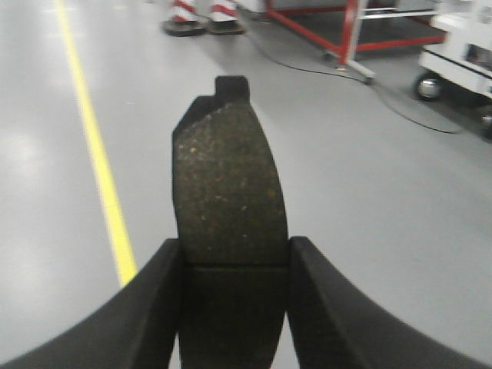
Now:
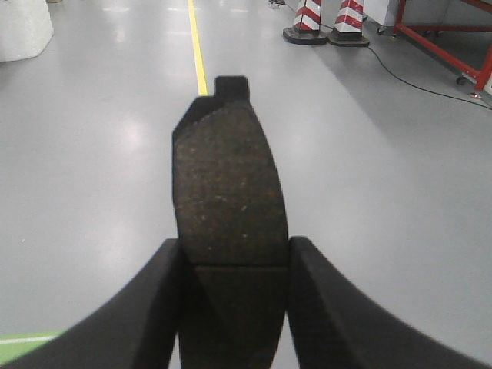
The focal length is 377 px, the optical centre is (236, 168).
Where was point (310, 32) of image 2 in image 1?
[188, 24]
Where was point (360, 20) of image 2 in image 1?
[233, 8]
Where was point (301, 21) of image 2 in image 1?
[177, 13]
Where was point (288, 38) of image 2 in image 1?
[167, 30]
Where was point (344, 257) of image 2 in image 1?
hidden
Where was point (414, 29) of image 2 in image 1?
[283, 13]
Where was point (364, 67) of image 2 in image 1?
[243, 53]
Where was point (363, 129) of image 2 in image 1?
hidden
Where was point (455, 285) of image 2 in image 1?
[333, 235]
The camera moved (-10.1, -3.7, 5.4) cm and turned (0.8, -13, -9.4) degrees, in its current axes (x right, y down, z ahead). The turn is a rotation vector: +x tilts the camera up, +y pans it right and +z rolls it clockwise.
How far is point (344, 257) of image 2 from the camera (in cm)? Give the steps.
Match in image 1: hidden, so can't triangulate
Depth by eye ≈ 140.6 cm
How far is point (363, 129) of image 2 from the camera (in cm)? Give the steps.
Match in image 1: hidden, so can't triangulate
Depth by eye ≈ 220.1 cm
